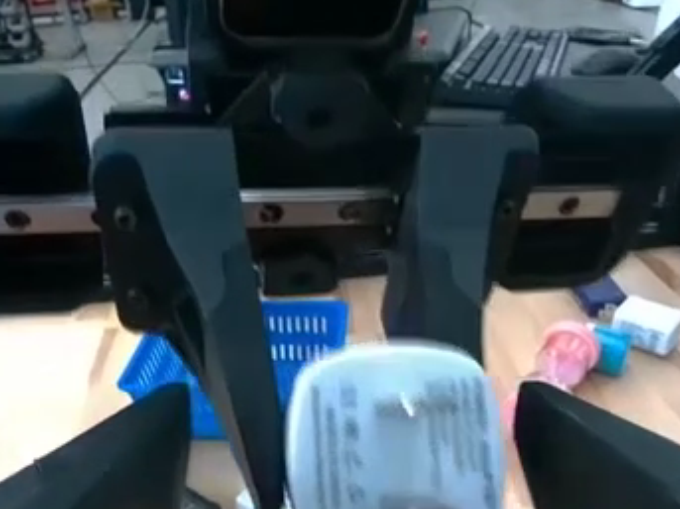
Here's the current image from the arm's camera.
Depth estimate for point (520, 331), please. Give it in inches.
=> 22.0 in.
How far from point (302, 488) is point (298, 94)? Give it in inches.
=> 3.9 in.
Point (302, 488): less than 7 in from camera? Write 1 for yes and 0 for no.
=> 1
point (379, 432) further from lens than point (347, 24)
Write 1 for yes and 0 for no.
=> 0
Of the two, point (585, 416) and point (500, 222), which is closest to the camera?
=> Point (585, 416).
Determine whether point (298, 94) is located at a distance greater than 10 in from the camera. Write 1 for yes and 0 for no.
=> 0
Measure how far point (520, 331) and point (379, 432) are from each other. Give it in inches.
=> 19.6 in.
